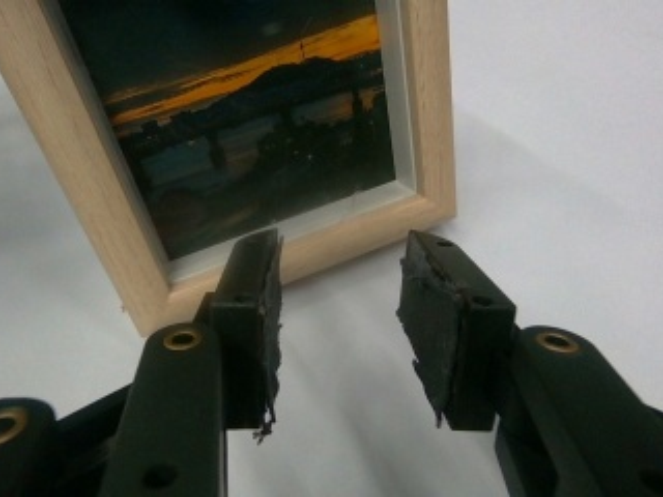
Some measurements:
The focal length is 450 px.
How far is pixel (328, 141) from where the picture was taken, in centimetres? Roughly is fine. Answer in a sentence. From the lens, pixel (328, 141) is about 15 cm away.
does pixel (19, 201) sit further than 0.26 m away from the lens Nope.
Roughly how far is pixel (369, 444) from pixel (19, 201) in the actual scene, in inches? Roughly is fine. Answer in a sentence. A straight line from pixel (369, 444) to pixel (19, 201) would be 7 in long.
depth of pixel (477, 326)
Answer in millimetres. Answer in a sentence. The camera sees pixel (477, 326) at a depth of 72 mm.
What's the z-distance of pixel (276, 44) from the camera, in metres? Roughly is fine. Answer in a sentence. Looking through the camera, pixel (276, 44) is about 0.14 m away.
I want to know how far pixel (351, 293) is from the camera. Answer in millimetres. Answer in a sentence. Pixel (351, 293) lies at roughly 163 mm from the camera.
